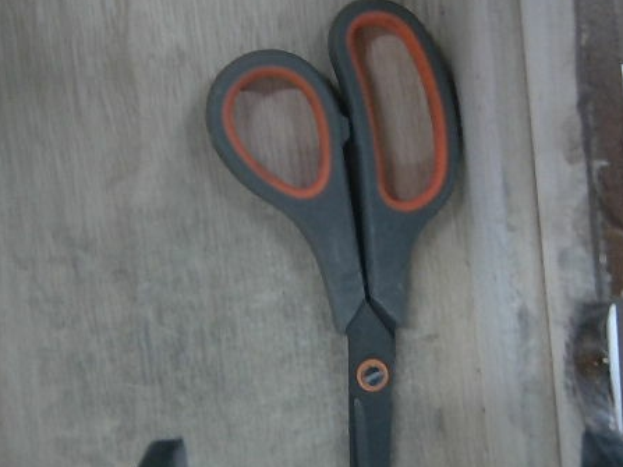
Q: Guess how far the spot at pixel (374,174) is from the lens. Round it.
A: The depth is 20 cm.
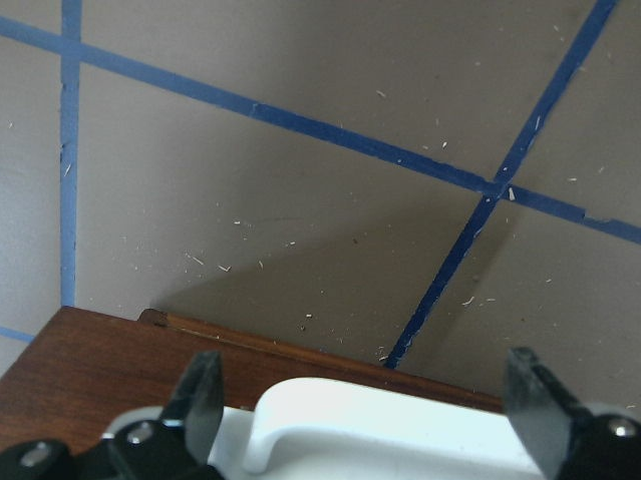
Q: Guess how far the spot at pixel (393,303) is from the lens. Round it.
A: The depth is 32 cm.
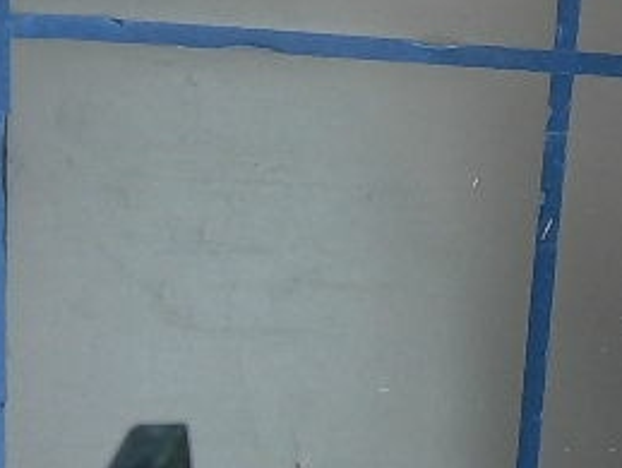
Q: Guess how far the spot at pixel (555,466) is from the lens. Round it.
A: The depth is 50 cm.
